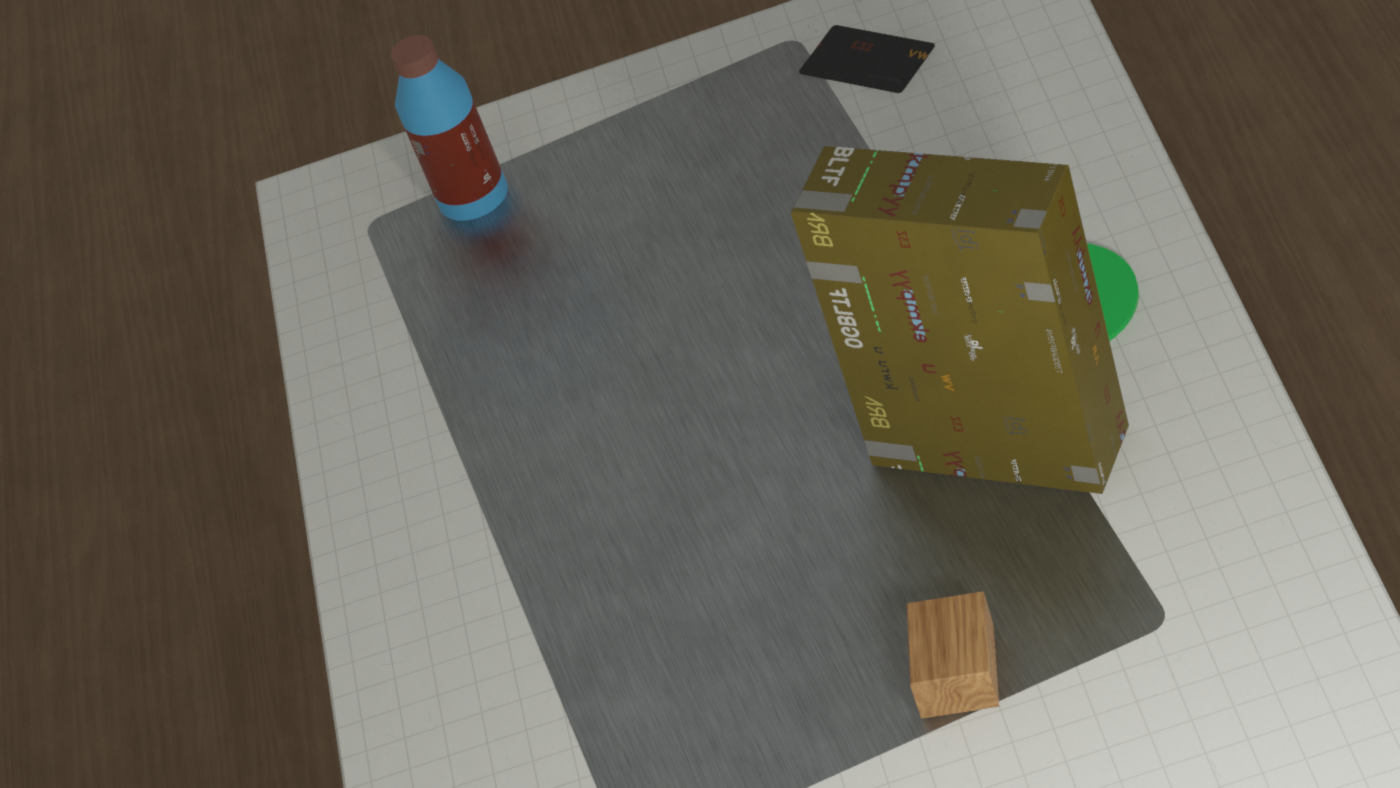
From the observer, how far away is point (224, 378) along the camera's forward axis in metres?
3.084

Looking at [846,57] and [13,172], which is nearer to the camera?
[846,57]

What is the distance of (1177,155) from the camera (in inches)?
116.16

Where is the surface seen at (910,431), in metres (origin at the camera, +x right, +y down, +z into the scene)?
(0.128, 0.023, 1.860)

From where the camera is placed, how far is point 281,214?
7.296 feet

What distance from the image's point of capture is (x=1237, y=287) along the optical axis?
280.9 cm

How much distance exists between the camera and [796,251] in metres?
2.054

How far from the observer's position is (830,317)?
1.806 metres

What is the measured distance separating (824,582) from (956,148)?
15.08 inches

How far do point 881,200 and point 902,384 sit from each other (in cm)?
14.1

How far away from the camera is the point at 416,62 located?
6.811 ft

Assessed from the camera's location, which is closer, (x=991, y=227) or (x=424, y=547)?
(x=991, y=227)

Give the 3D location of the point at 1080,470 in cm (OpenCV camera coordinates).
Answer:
(22.8, 4.6, 182.7)

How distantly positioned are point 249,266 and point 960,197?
5.253ft

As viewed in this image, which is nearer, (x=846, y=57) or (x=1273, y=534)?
(x=1273, y=534)

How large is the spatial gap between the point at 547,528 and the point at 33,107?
5.716ft

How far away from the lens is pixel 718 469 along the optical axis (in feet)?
6.342
